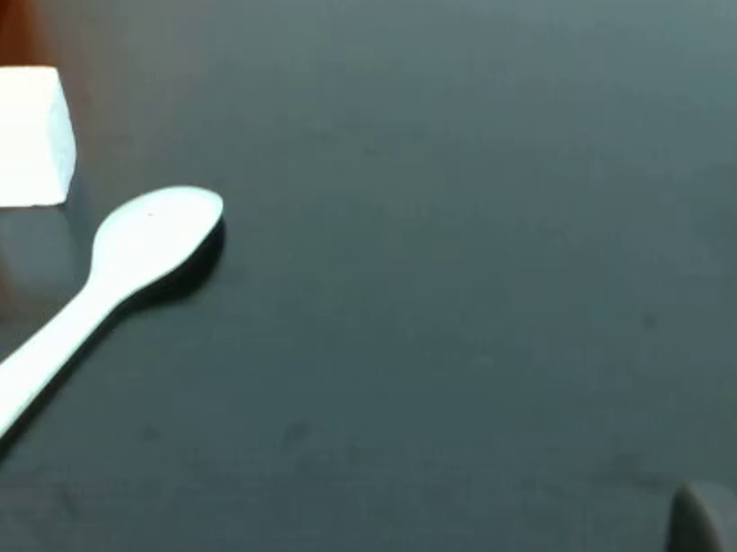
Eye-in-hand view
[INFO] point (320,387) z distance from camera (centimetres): 30.6
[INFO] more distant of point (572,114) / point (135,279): point (572,114)
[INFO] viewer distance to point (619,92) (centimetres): 41.8
